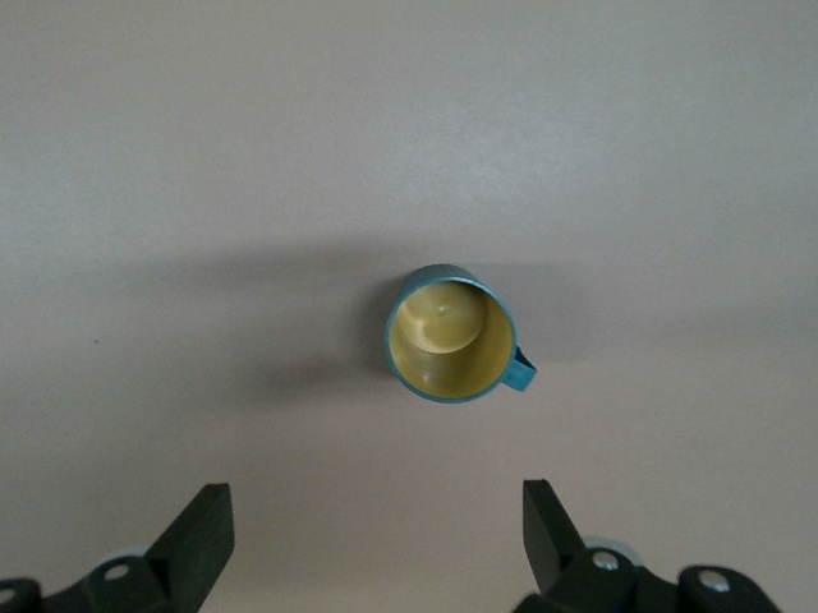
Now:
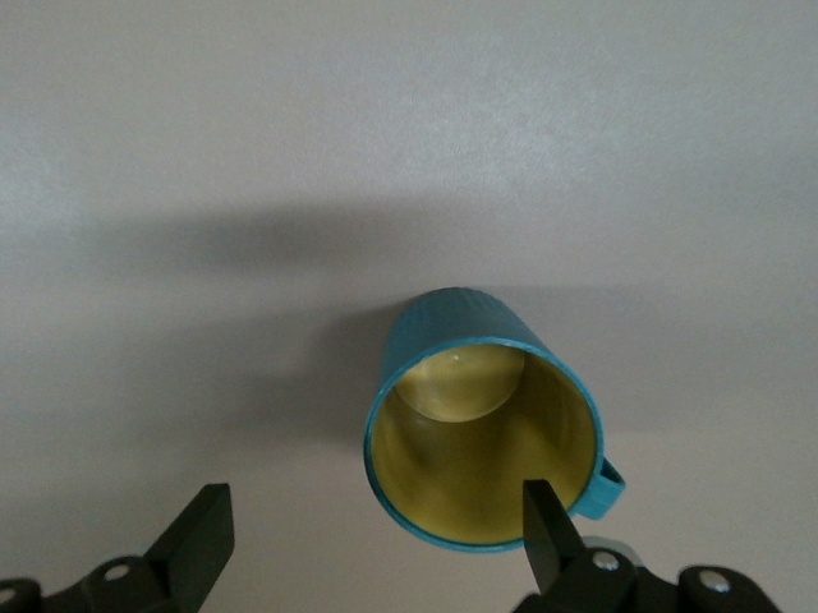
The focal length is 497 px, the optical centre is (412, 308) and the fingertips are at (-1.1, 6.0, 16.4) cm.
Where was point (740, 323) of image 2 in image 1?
[631, 287]
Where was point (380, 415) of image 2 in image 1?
[393, 341]
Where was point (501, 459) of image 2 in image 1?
[469, 364]
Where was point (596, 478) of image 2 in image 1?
[513, 361]
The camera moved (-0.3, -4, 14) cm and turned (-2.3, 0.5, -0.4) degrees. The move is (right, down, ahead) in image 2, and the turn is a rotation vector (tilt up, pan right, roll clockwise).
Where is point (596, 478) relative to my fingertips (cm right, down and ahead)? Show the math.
In image 1: (513, 361)
Lens distortion: small
With the camera's turn undone = (513, 361) rotated by (2.3, -0.5, 0.4) degrees = (508, 342)
Shift in y = 342 - 478 = -136 px
Pixels from centre = 342 - 308 = 34 px
Depth = (focal length * move down - pixels from centre * move ahead) / shift = (497 * (-4) - 34 * 14) / (-136) = (-1988 - 476) / (-136) = -2464 / (-136) = 18.1 cm
Right of the camera = (x - centre x) * depth / focal length = (596 - 412) * 18.1 / 497 = 6.7 cm
Down from the camera = (y - centre y) * depth / focal length = (478 - 308) * 18.1 / 497 = 6.2 cm
From the fingertips = (right, down, depth) - fingertips = (6.7, 6.2, 18.1) - (-1.1, 6.0, 16.4) = (7.8, 0.2, 1.7) cm
Would the fingertips close on that exact spot? no
